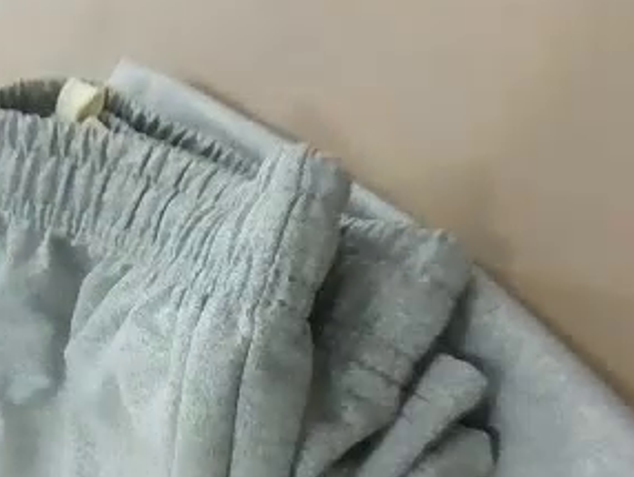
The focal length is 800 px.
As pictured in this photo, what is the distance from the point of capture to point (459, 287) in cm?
19.2

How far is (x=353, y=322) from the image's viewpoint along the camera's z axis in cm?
18.5

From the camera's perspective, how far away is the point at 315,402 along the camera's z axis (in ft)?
0.579

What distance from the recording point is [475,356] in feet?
0.623

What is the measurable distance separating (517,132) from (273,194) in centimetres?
6.9

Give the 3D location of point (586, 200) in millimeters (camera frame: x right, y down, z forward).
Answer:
(63, -10, 181)

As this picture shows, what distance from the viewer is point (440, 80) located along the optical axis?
22.7 centimetres

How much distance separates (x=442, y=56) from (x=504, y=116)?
32 mm

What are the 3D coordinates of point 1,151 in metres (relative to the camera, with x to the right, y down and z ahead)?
(-0.104, -0.031, 0.254)

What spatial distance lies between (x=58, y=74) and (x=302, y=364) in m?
0.372

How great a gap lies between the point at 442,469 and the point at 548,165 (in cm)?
7.7

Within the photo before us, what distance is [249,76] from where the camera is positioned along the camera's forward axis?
1.001 ft

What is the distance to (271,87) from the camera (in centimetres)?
29.3

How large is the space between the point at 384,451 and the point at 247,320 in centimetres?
4.4

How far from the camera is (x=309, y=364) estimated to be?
17.2 centimetres

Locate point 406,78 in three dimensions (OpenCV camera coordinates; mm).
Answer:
(28, -48, 237)

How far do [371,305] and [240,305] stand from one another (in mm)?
33

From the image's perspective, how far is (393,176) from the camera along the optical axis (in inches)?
9.20
